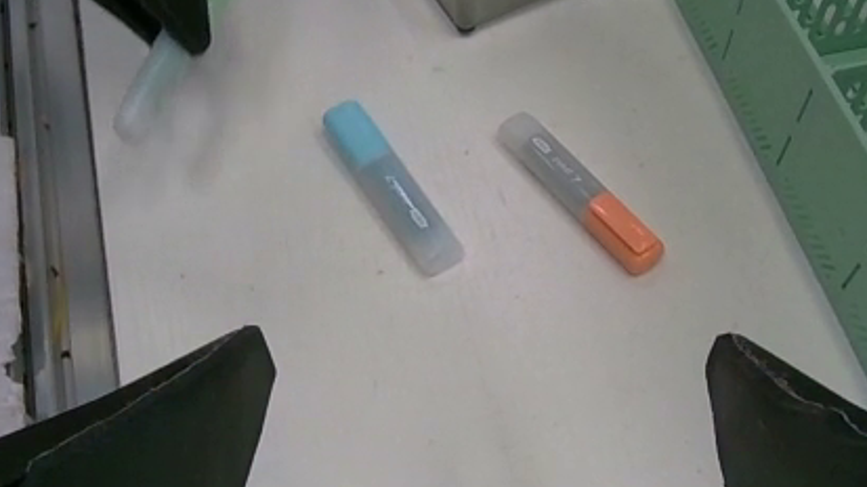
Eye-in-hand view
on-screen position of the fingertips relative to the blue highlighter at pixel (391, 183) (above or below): Below.
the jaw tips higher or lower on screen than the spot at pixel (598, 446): Higher.
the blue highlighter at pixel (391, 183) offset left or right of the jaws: Left 7 centimeters.
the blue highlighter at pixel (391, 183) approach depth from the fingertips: 23 centimeters.
